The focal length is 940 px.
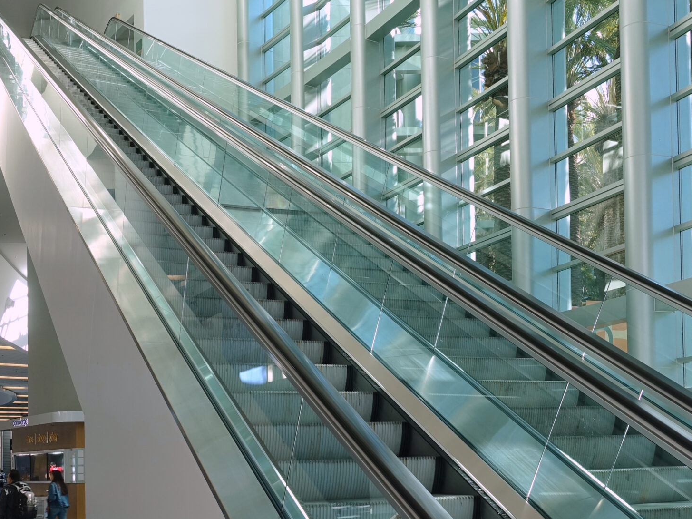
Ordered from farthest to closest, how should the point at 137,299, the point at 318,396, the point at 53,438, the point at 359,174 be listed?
the point at 53,438, the point at 359,174, the point at 137,299, the point at 318,396

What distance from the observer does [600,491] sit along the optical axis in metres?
4.11

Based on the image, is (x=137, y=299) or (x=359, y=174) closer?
(x=137, y=299)

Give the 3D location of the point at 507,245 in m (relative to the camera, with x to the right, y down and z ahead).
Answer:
(1.16, -0.10, 6.79)

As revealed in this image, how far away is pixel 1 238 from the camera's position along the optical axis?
2326cm

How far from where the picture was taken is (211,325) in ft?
15.5

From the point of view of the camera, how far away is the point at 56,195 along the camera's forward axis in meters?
8.58

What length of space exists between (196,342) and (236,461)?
94 centimetres

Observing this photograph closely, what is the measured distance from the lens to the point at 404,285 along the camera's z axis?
569 centimetres

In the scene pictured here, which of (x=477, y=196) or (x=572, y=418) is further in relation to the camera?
(x=477, y=196)

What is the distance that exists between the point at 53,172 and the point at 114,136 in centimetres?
152

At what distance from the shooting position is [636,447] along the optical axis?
4155mm

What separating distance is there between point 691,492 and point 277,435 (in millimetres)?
1752

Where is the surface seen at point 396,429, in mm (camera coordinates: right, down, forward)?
(260, 878, 4888)

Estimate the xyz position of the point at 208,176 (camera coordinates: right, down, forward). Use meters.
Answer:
(-1.22, -0.73, 8.33)

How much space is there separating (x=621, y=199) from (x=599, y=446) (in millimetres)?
6840

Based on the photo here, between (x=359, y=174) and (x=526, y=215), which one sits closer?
(x=359, y=174)

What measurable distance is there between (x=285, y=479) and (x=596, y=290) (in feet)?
9.26

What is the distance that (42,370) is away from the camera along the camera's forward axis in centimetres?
2070

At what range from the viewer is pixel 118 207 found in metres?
7.07

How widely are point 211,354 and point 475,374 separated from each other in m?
1.44

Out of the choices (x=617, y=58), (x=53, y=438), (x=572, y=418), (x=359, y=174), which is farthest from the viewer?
(x=53, y=438)

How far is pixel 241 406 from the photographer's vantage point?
425 centimetres
